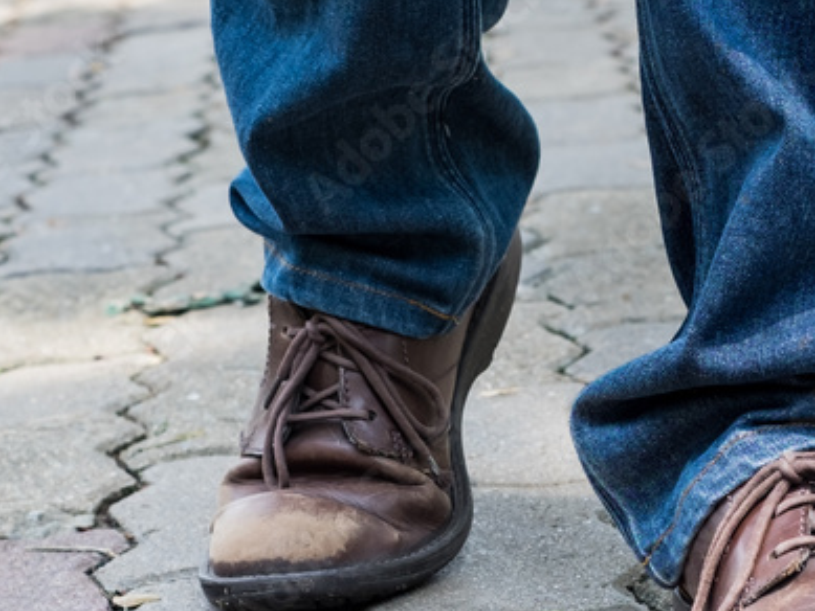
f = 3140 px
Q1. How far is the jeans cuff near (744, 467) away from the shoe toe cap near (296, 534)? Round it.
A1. Roughly 21 cm

